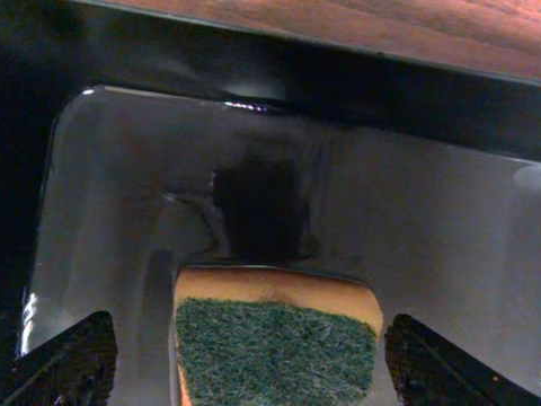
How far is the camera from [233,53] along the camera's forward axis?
8.7cm

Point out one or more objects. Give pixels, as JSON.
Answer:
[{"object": "green-topped yellow sponge", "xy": [276, 345]}]

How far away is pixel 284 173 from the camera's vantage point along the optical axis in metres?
0.12

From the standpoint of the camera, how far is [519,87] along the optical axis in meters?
0.08

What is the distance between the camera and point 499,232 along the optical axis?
0.12 meters

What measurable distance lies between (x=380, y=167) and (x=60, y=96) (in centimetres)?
10.4

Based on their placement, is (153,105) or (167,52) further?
(153,105)

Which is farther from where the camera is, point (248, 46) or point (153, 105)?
point (153, 105)

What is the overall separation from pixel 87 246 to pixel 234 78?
2.78 inches

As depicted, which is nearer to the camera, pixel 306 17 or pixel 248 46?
pixel 248 46

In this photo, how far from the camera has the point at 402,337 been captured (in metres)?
0.09

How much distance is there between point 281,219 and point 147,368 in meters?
0.07

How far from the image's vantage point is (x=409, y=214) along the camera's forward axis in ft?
0.40

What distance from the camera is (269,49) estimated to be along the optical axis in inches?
3.21

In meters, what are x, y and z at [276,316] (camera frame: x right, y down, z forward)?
(0.001, 0.029, 0.095)

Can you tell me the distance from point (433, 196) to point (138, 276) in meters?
0.10

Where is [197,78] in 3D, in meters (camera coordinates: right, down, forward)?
(-0.021, -0.036, 0.104)

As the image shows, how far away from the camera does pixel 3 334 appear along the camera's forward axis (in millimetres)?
108
